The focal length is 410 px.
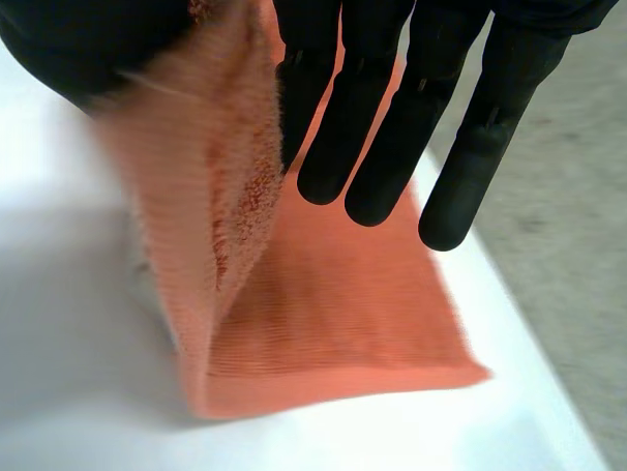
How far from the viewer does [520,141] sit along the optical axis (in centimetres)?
55.2

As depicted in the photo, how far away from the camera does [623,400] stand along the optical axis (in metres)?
0.492

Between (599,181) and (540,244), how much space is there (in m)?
0.103

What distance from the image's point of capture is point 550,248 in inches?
21.00

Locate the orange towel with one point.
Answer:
(330, 323)

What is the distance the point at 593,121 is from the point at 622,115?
29 mm

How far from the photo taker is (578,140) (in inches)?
20.08

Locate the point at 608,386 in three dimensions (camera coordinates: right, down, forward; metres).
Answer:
(0.368, 0.188, 0.500)

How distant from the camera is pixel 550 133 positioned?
529 mm

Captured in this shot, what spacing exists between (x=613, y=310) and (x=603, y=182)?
157 millimetres

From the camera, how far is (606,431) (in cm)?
50.3

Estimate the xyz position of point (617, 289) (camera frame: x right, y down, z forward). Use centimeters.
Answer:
(37.1, 6.6, 49.1)

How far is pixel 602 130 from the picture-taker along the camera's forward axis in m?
0.493

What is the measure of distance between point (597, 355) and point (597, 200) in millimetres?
195

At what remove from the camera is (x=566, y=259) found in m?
0.523
